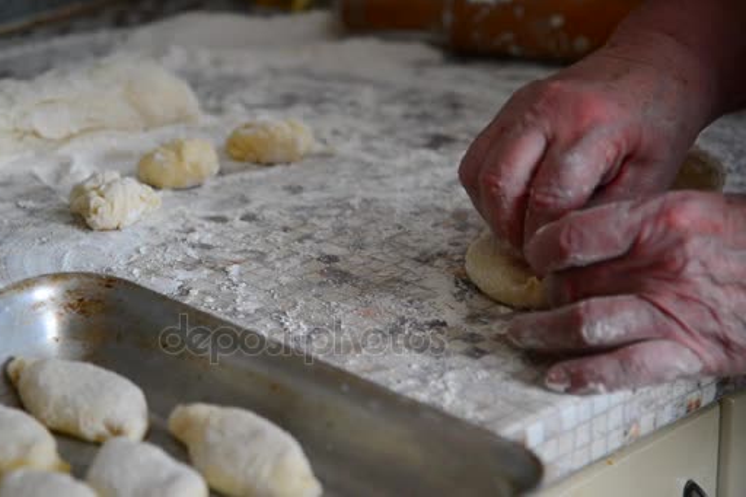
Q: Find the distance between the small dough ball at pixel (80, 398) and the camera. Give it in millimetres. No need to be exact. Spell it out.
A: nine hundred eighty-two millimetres
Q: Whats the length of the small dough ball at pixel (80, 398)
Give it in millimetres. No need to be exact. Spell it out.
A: ninety millimetres
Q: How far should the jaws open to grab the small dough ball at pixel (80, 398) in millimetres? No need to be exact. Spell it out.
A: forty-four millimetres
